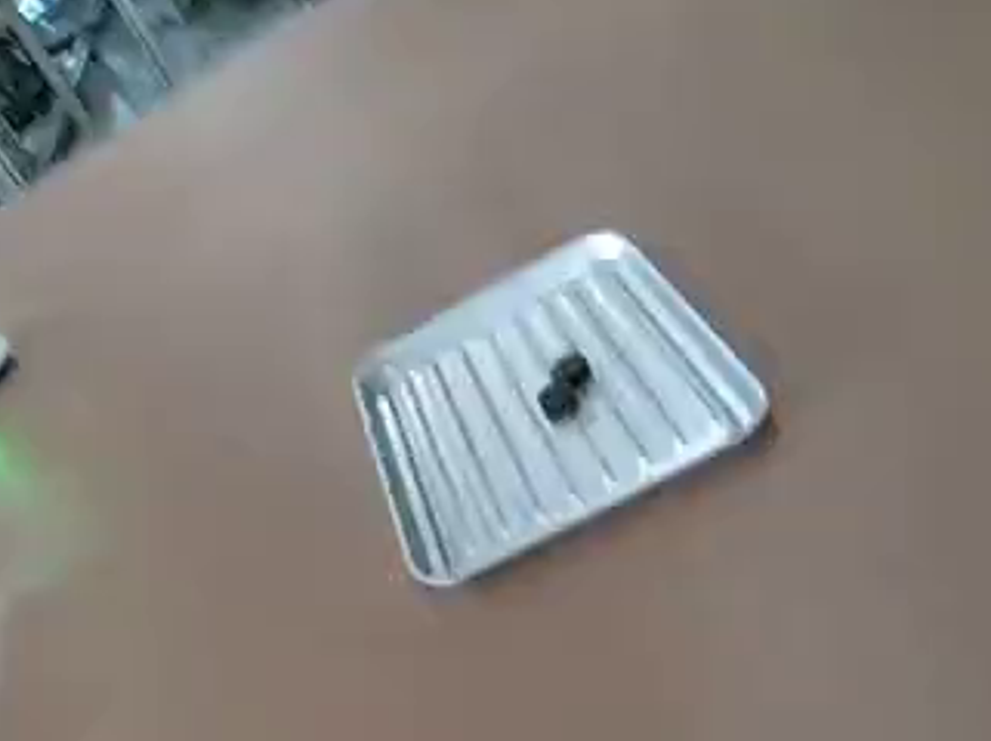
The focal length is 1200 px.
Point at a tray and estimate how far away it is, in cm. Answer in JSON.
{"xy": [486, 461], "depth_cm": 67.3}
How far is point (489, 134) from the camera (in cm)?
102.7
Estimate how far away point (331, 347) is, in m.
0.885
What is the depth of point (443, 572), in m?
0.613
